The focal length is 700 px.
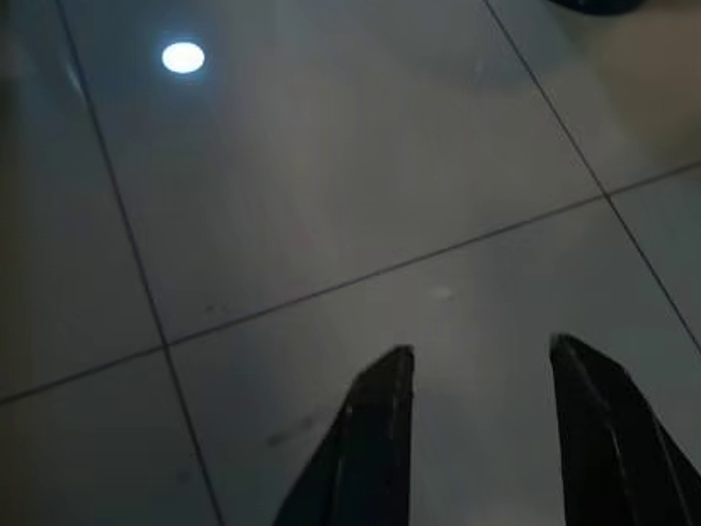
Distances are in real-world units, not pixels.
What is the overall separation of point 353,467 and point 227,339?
735 millimetres

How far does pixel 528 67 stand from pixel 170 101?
49.9 centimetres

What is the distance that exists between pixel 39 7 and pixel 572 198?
30.59 inches

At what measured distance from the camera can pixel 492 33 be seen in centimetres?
101.5

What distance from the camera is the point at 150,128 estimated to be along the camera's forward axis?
92.8 centimetres

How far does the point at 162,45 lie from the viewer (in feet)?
3.236

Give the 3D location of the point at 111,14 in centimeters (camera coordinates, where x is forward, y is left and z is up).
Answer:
(100.7, 33.2, 34.7)

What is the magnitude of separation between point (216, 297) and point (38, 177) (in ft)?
0.913

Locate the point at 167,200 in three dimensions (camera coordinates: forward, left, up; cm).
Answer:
(88.4, 22.5, 7.8)

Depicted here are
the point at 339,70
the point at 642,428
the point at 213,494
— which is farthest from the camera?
the point at 339,70

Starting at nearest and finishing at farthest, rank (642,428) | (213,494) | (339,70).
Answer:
(642,428) → (213,494) → (339,70)

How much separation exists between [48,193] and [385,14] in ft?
1.713

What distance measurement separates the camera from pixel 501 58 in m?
0.993

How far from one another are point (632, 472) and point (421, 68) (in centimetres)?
95.3

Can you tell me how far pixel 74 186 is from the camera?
0.889 metres

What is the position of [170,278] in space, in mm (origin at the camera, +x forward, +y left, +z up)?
(836, 209, -18)

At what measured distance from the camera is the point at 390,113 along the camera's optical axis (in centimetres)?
94.2

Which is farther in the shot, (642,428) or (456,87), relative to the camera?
(456,87)

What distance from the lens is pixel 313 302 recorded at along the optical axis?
822 millimetres

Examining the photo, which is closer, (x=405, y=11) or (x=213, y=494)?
(x=213, y=494)

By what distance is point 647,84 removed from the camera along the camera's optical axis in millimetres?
982

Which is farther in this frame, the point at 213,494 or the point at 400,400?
the point at 213,494

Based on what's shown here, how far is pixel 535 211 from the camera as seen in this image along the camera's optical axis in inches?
34.66
